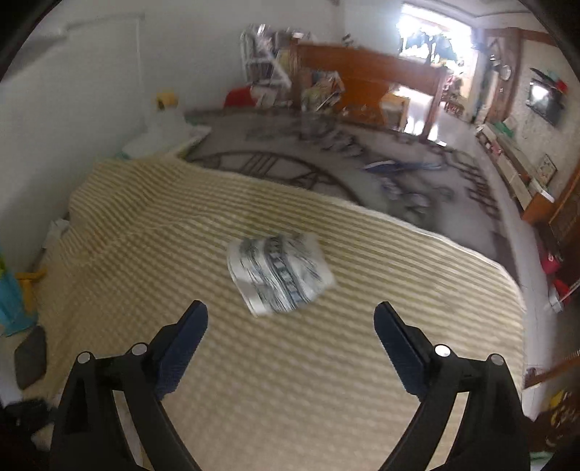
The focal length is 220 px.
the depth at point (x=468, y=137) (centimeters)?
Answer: about 237.7 cm
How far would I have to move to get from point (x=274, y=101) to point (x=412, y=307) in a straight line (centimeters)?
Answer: about 97.7 cm
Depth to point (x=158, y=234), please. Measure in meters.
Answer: about 0.258 m
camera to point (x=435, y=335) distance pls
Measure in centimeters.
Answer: about 17.0 cm
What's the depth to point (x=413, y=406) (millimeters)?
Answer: about 133 mm
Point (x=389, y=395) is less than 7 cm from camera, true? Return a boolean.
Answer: false
